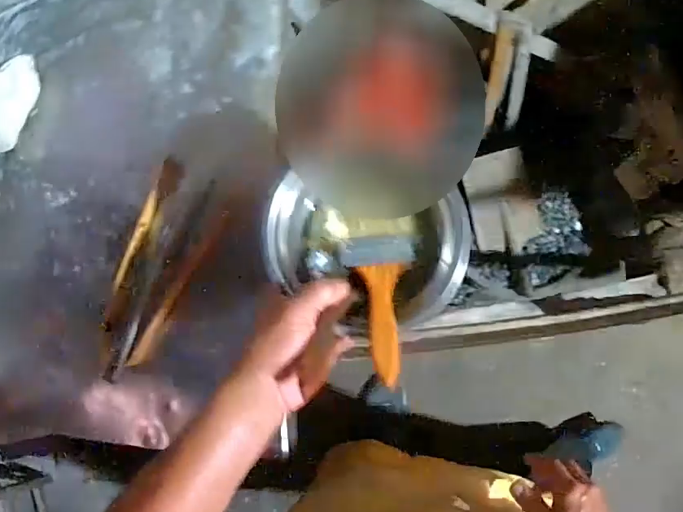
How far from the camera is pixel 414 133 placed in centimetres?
105.1

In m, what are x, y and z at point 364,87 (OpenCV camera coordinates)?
(0.045, -0.353, 1.006)

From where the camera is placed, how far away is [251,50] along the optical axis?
635 millimetres

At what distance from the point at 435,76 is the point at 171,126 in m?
0.611

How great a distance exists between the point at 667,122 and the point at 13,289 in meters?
1.246

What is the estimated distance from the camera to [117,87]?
680mm

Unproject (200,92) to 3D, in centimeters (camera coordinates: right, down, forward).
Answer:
(-19.6, -22.0, 63.9)

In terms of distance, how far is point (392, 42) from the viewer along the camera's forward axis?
3.251 feet

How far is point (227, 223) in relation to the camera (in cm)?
60.5

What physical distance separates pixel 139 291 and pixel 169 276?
0.157 feet

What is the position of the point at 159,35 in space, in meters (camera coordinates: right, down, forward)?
(-0.282, -0.327, 0.672)

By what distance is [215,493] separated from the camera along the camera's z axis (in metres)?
0.371

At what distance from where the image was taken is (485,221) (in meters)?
1.125

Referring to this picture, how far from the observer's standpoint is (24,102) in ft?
2.299

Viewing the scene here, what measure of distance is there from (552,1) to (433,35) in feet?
0.906

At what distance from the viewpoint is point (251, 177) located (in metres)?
0.617
